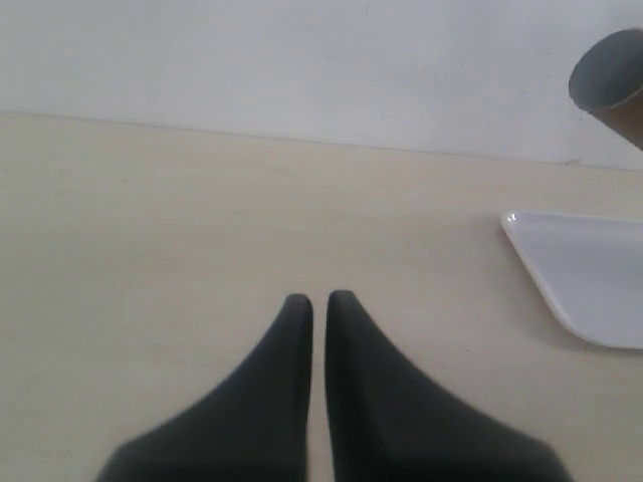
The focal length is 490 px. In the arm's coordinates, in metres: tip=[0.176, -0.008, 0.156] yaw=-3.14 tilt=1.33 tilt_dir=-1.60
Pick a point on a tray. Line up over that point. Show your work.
Tray: at (594, 272)
Going straight down, the gripper lands: below the picture
Offset right in the picture ~ 0.279 m
Offset up in the picture ~ 0.279 m
Picture right, in the arm's axes = (cos(yaw), sin(yaw)) = (cos(-3.14), sin(-3.14)) = (-1.000, -0.002)
Picture up, in the arm's axes = (-sin(yaw), cos(yaw)) = (0.002, -1.000)
Move = offset right * picture right + offset up * picture up = 0.279 * (-1.000, -0.002) + 0.279 * (0.002, -1.000) = (-0.278, -0.280) m
New position = tip + move = (0.176, -0.008) + (-0.278, -0.280) = (-0.102, -0.288) m
Distance to move = sqrt((-0.278)**2 + (-0.280)**2) = 0.395 m
Lined up before moving (within 0.02 m)? 0.395 >= 0.02, so no
